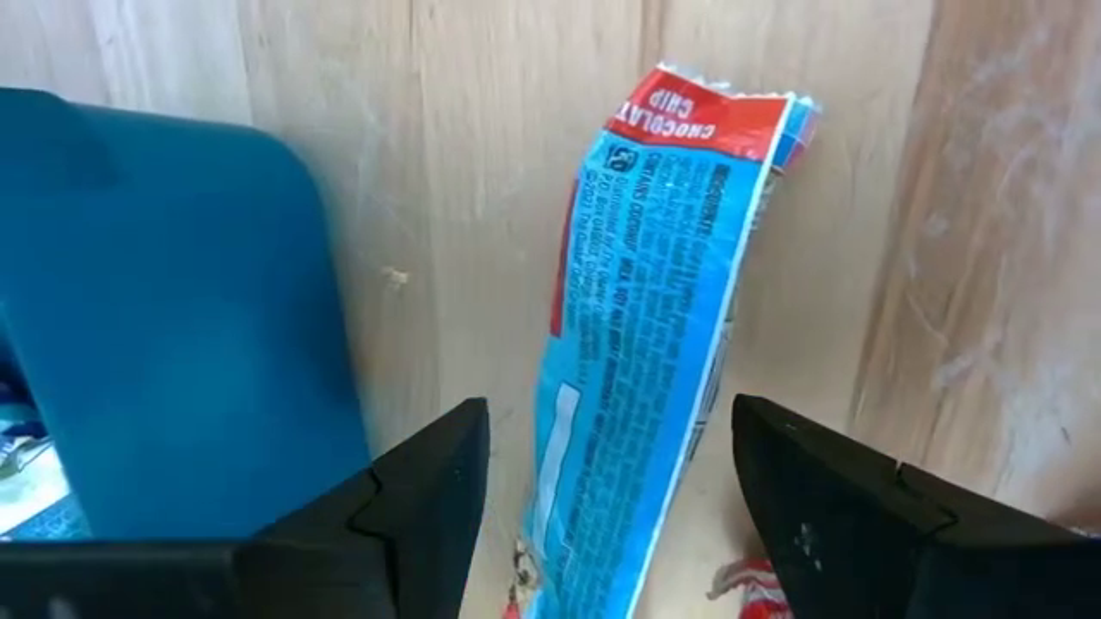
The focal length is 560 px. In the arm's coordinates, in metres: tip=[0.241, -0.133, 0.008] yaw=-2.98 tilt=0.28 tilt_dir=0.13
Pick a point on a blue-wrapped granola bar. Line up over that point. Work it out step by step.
Blue-wrapped granola bar: pixel (645, 344)
Spot straight below the gripper: (606, 412)
Offset right in the image: about 0.008 m
Offset up in the image: about 0.016 m
Image right, in the arm's axes = (cos(yaw), sin(yaw)) = (cos(-2.98), sin(-2.98)) = (-0.987, -0.161)
Image up, in the arm's axes = (-sin(yaw), cos(yaw)) = (0.161, -0.987)
Move = offset right * image right + offset up * image up = 0.008 * (-0.987, -0.161) + 0.016 * (0.161, -0.987) = (-0.005, -0.017) m
New position = tip + move = (0.241, -0.133) + (-0.005, -0.017) = (0.236, -0.150) m
Distance to move = sqrt((-0.005)^2 + (-0.017)^2) = 0.018 m
Lined up before moving (within 0.02 m)? 0.018 < 0.02, so yes
